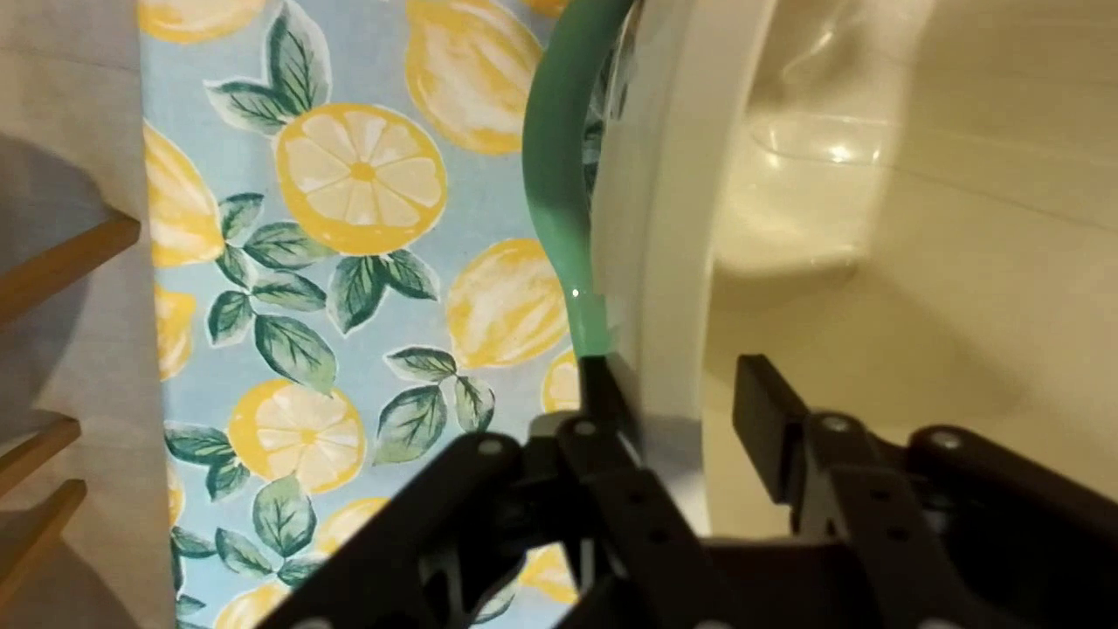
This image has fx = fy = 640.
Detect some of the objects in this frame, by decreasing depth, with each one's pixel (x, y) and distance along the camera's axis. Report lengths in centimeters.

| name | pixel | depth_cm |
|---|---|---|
| wooden chair | [36, 279] | 85.3 |
| lemon print tablecloth | [354, 281] | 33.6 |

